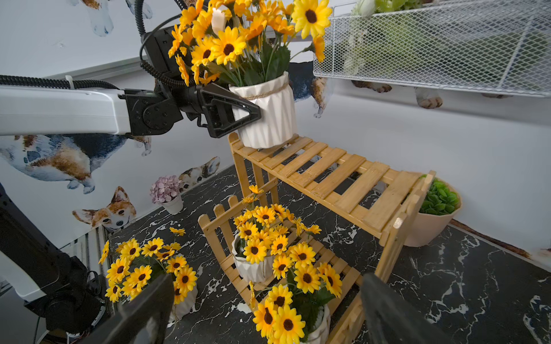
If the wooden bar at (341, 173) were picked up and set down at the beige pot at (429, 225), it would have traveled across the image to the right.
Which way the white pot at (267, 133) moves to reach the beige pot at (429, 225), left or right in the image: right.
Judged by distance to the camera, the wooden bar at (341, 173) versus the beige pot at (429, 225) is closer.
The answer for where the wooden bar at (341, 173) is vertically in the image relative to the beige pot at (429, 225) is up.
